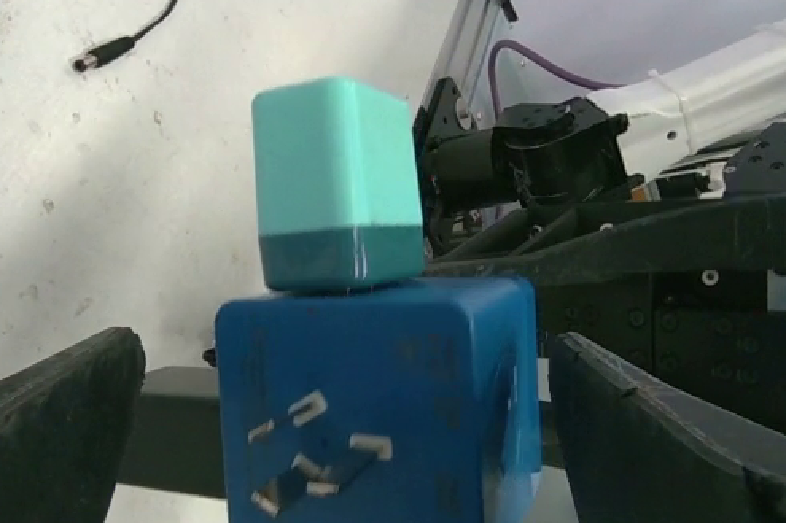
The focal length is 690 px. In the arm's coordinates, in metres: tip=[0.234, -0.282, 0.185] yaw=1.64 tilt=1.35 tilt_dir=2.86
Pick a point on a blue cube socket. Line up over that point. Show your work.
Blue cube socket: pixel (377, 380)
Spot straight below the gripper: (343, 343)
Gap right in the picture: about -0.007 m, ignoring height (the point only appears right of the landing spot because of the viewpoint)
Gap up in the picture: about -0.010 m
Picture right, in the arm's axes = (cos(yaw), sin(yaw)) = (cos(1.64), sin(1.64)) = (-0.069, 0.998)
Picture up, in the arm's axes = (-sin(yaw), cos(yaw)) = (-0.998, -0.069)
Move = gap right * picture right + gap up * picture up = -0.007 * (-0.069, 0.998) + (-0.010) * (-0.998, -0.069) = (0.010, -0.006) m
New position = tip + move = (0.234, -0.282) + (0.010, -0.006) = (0.244, -0.288) m
Distance to move = sqrt(0.010^2 + (-0.006)^2) = 0.012 m
Lined up before moving (within 0.02 m)? 0.012 < 0.02, so yes
